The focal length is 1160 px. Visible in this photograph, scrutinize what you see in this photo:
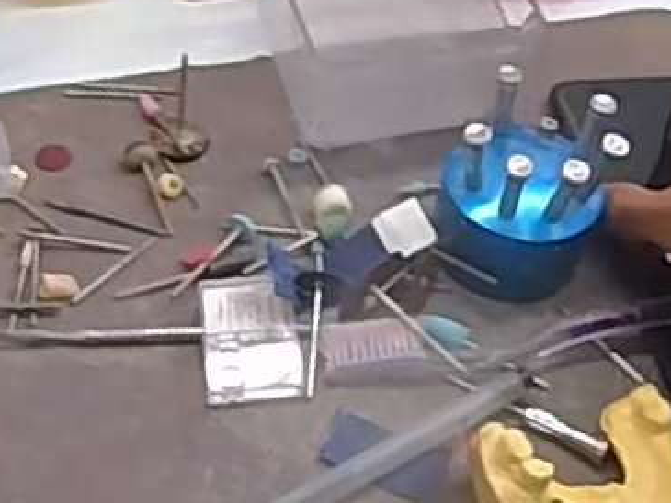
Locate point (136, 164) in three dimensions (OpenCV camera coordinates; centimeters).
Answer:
(-7.8, -3.4, 45.7)

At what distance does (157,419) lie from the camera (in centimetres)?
39.2

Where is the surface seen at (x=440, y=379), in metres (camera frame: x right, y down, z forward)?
(0.037, 0.045, 0.409)

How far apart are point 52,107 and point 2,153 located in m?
0.038

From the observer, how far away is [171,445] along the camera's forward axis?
1.268ft

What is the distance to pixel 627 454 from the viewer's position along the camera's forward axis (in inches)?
15.31

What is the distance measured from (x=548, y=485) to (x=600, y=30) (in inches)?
10.48

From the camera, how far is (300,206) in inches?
18.04

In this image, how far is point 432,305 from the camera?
435mm

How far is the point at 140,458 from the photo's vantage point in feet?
1.255

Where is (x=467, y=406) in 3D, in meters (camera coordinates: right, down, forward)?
(0.045, 0.053, 0.401)

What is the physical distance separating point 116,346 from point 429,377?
0.110 meters

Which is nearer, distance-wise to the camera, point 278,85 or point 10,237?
point 10,237

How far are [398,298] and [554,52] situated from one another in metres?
0.178

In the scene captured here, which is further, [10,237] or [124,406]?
[10,237]

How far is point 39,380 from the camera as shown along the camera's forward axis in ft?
1.309

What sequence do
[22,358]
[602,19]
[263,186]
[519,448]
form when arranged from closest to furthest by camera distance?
[519,448], [22,358], [263,186], [602,19]

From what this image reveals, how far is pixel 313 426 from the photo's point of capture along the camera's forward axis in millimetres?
396

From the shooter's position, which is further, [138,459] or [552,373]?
[552,373]

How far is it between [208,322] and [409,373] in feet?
0.237

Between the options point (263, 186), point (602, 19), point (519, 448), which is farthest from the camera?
point (602, 19)

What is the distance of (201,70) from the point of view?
503mm
